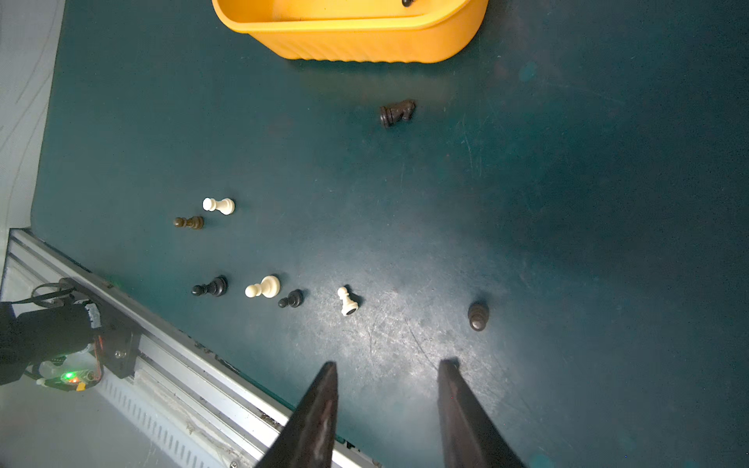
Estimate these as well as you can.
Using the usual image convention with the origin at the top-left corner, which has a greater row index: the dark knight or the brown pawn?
the brown pawn
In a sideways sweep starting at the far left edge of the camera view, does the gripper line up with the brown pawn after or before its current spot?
after
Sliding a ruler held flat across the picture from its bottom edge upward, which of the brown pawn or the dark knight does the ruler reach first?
the brown pawn
